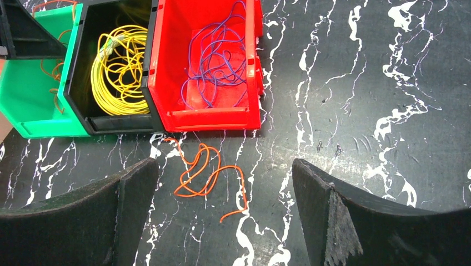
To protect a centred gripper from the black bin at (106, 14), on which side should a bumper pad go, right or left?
left
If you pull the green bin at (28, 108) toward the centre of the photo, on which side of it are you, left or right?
right
